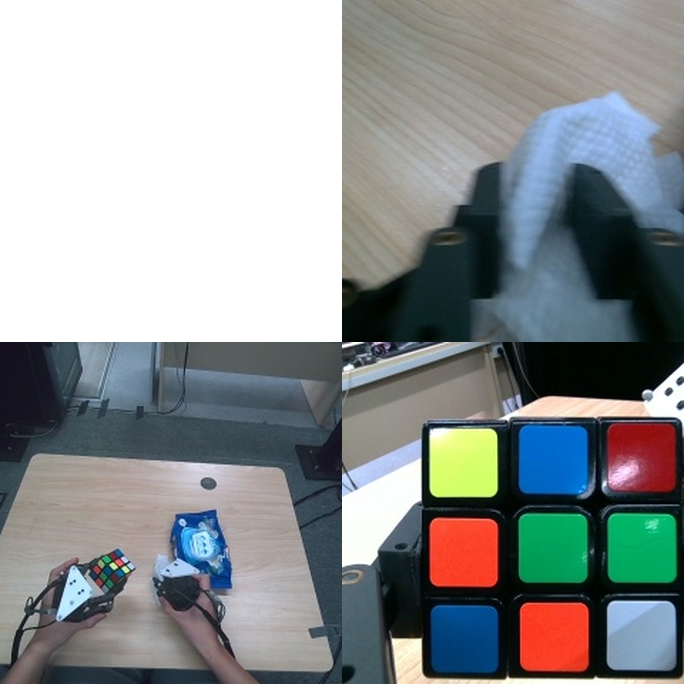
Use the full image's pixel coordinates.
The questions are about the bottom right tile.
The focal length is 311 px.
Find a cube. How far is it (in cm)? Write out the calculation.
Pixel: (552, 546)
Edge pixels: (422, 547), (682, 547)
Span in the image = 682 − 422 = 260 px
Actual span ≈ 6.0 cm
Depth = focal length × actual span ÷ span in the image = 311 × 6.0 ÷ 260 = 7.2 cm
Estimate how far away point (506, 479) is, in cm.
7.3
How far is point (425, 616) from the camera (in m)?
0.074
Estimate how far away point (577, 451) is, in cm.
7.2
